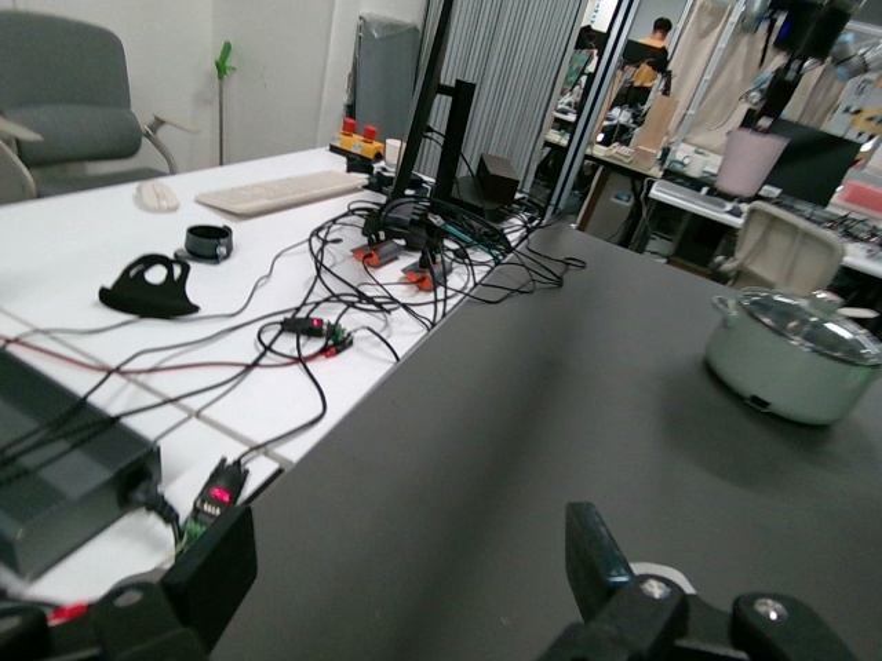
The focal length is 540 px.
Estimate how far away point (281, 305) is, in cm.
81.5
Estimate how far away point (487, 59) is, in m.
2.44
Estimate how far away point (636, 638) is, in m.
0.09
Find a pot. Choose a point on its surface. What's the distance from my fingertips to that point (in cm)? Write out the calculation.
Where the fingertips would meet: pixel (411, 537), depth ~ 16.4 cm
Pot: pixel (801, 361), depth ~ 81.7 cm
Ahead = object depth - fingertip depth = 81.7 - 16.4 = 65.3 cm
Right of the fingertips ~ 55.9 cm
Down from the fingertips ~ -2.3 cm
Straight-line distance = sqrt(ahead**2 + right**2 + down**2) = sqrt(65.3**2 + 55.9**2 + (-2.3)**2) = 86.0 cm
